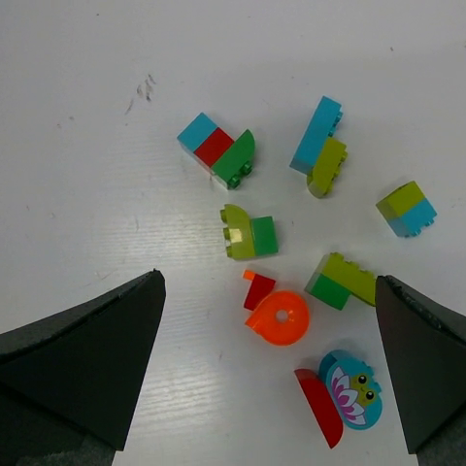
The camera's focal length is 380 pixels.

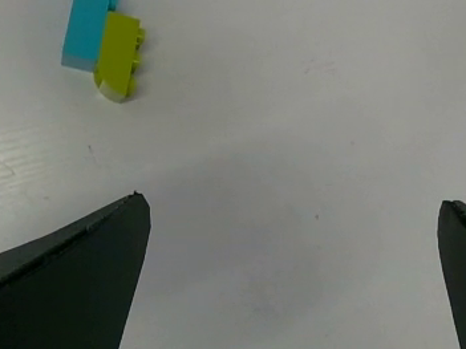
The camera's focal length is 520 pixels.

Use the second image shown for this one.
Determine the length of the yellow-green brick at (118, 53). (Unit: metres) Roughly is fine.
Approximately 0.05 m.
